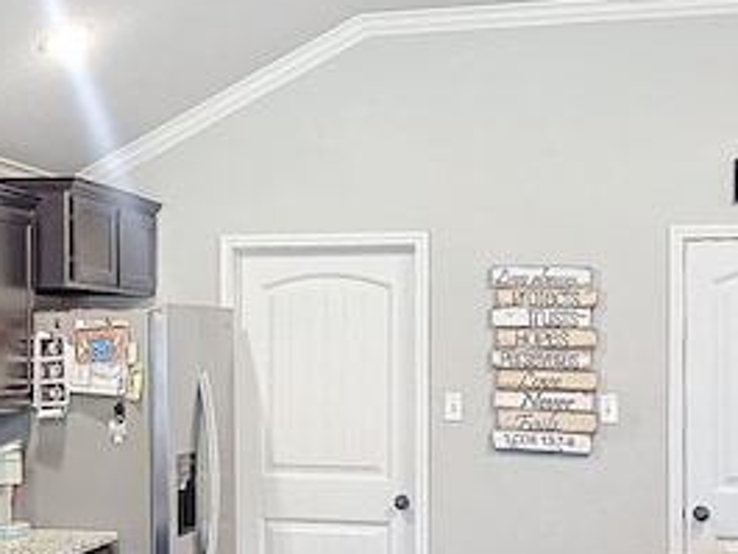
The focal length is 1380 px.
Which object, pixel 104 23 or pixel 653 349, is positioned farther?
pixel 653 349

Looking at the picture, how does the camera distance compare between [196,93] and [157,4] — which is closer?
[157,4]

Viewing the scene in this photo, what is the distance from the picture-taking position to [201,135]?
5.70 metres

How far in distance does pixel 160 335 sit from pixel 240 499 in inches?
43.3

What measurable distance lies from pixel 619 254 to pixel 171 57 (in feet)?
6.07

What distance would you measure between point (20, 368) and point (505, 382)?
1.85m

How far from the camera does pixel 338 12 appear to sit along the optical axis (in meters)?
5.36

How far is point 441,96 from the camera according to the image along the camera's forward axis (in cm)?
553

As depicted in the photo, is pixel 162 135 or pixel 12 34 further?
pixel 162 135

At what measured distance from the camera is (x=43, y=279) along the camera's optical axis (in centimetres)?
496

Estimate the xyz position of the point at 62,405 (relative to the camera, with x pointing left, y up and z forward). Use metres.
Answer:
(1.11, -0.46, 4.88)

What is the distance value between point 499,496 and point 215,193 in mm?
1691

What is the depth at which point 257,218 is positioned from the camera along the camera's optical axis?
5662mm

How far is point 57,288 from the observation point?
4.97m

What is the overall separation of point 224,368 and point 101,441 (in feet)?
2.16

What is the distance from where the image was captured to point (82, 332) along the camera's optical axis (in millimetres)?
4874

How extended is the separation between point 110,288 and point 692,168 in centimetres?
226

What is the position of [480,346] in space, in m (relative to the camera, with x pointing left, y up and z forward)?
(-0.43, -0.27, 5.44)

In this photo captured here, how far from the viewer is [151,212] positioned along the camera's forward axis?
570cm

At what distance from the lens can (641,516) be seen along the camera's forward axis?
527 centimetres

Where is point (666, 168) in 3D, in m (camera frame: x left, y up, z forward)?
(-1.12, 0.41, 5.34)
